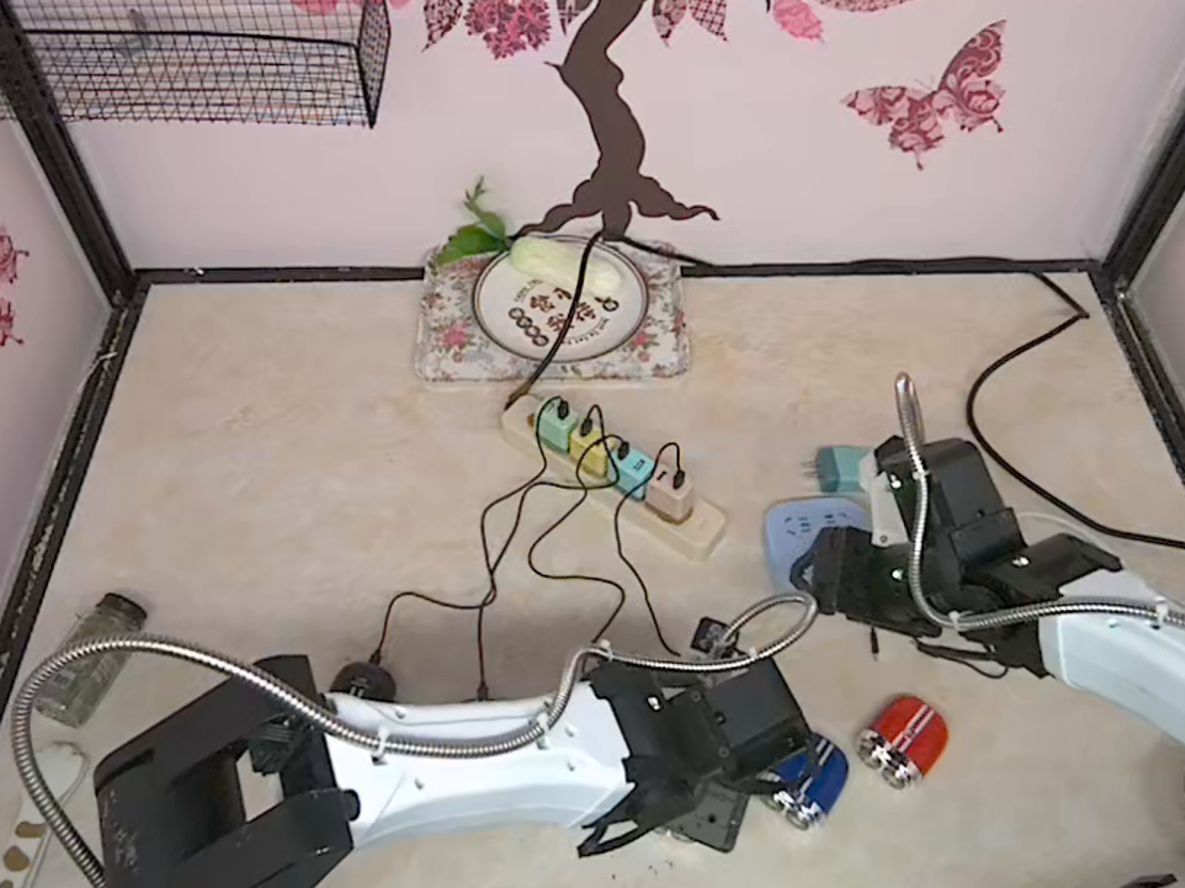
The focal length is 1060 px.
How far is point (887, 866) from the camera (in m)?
0.828
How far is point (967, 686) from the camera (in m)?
0.916
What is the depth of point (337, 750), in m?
0.461
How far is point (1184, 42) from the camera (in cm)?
108.8
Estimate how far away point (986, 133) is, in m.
1.159
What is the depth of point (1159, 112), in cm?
114.7
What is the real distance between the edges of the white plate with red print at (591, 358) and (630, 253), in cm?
13.8
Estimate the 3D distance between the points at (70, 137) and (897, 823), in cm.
103.0
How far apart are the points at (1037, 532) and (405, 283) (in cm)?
72.0
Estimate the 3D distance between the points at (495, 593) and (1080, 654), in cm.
52.0
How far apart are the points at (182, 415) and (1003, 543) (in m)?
0.813
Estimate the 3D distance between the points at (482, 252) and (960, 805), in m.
0.744
